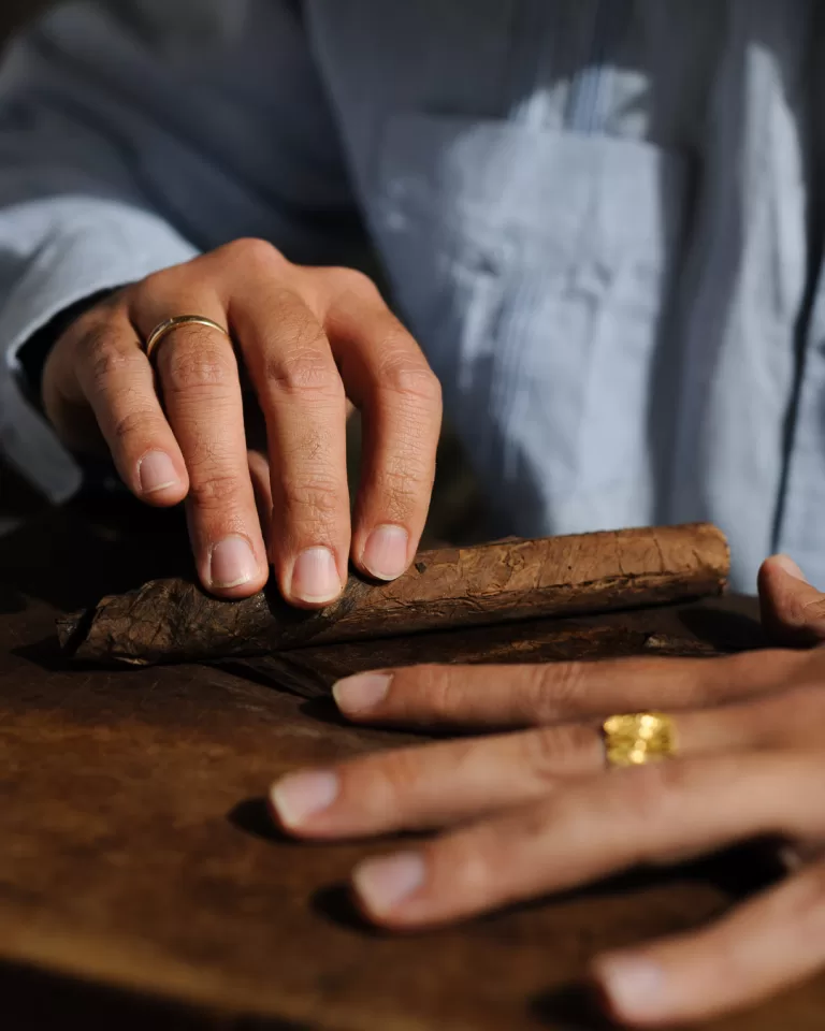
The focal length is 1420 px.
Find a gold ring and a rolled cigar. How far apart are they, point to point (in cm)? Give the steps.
Gold ring: at (174, 325), depth: about 38.0 cm
Rolled cigar: at (413, 598), depth: about 35.4 cm
Difference across the image: about 9.5 cm
Depth difference = 38.0 - 35.4 = 2.6 cm
Straight-line distance = sqrt(difference across the image^2 + depth difference^2) = sqrt(9.5^2 + 2.6^2) = 9.8 cm
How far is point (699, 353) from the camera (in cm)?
48.0
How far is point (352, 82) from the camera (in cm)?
52.1
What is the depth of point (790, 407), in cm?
47.0
